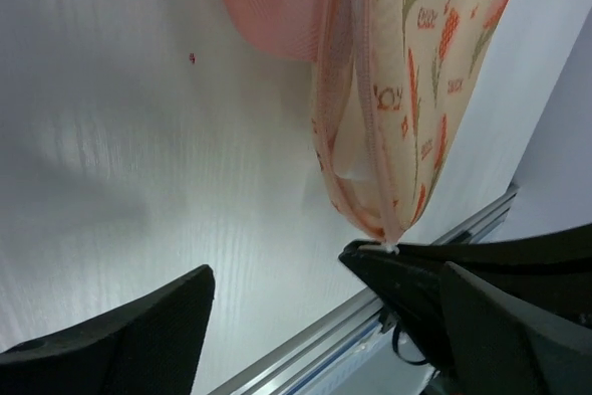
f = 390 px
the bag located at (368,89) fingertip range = 6.6 cm.
